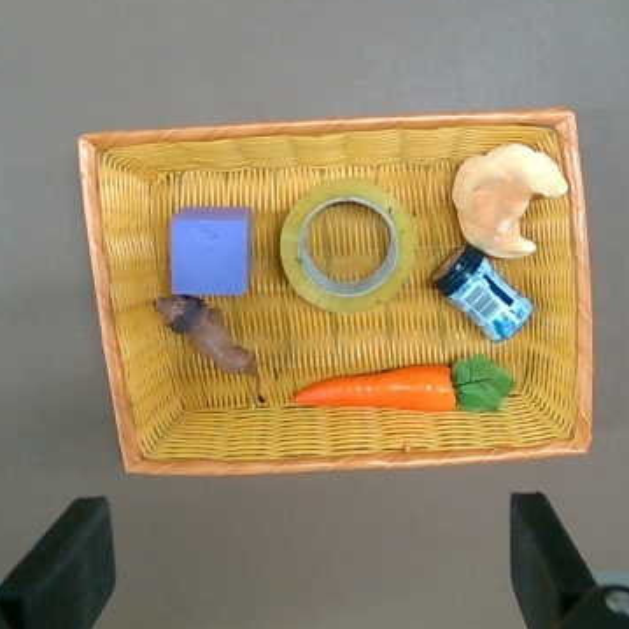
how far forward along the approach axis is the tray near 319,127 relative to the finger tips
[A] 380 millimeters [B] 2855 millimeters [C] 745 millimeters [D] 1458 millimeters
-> A
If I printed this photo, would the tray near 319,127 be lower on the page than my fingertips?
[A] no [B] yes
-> A
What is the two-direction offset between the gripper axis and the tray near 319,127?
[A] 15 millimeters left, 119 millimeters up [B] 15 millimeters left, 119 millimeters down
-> A
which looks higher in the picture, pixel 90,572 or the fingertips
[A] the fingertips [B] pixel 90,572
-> A
